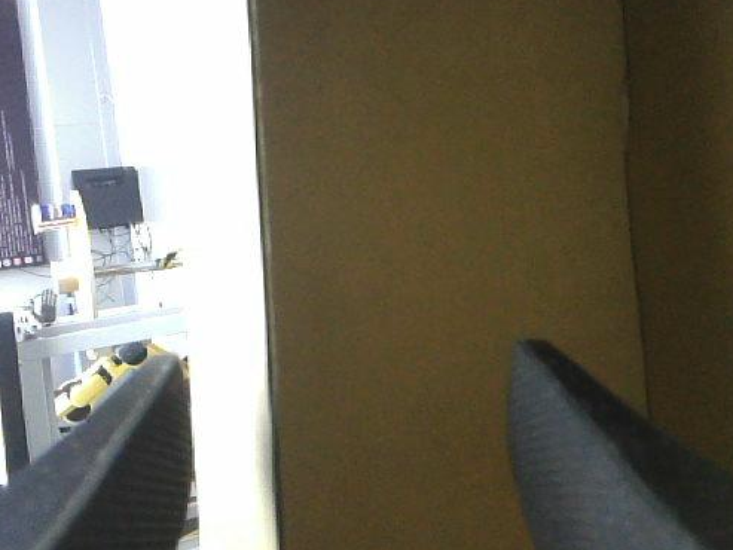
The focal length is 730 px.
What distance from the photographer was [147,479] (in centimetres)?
9.9

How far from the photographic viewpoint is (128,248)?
4805mm

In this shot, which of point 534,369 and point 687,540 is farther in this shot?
point 534,369

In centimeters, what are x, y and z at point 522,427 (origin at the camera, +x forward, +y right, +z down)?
(11.3, 2.3, 2.2)

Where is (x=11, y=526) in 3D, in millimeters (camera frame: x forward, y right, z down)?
(73, -34, 24)

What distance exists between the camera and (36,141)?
4480mm

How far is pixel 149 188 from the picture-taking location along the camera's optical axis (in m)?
4.72

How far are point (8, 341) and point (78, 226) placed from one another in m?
2.37

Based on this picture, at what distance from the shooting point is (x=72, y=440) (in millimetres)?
90

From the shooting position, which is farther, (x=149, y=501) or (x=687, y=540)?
(x=149, y=501)

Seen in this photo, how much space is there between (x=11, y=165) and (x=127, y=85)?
2.870 ft

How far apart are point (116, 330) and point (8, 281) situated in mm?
2948

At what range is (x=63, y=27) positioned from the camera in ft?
14.81

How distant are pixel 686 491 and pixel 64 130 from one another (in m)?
4.96

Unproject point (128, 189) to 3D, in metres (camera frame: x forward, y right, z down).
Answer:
(4.808, -1.579, -0.567)

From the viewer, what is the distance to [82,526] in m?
0.08

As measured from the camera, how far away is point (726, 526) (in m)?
0.07

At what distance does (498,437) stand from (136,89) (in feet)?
16.15

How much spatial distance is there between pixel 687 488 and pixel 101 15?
16.858ft

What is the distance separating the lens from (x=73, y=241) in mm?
3747
